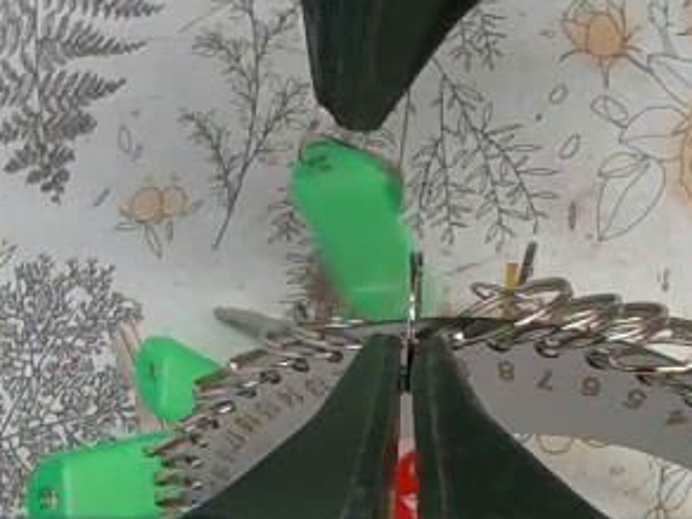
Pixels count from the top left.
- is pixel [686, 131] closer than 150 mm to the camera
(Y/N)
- N.
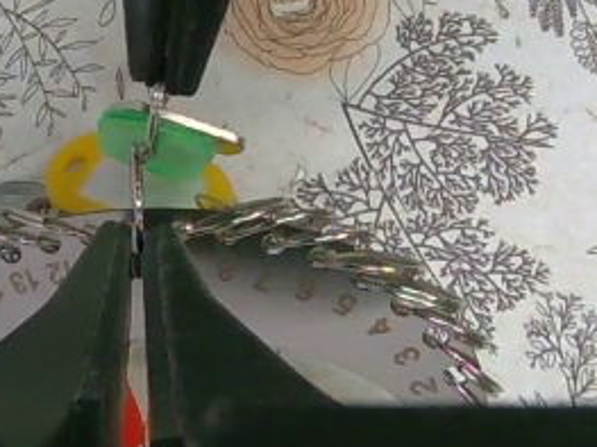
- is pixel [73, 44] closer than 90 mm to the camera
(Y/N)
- N.
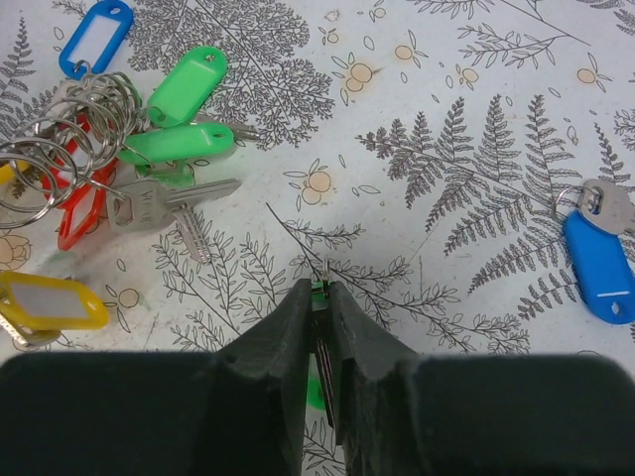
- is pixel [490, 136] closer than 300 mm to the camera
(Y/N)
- Y.
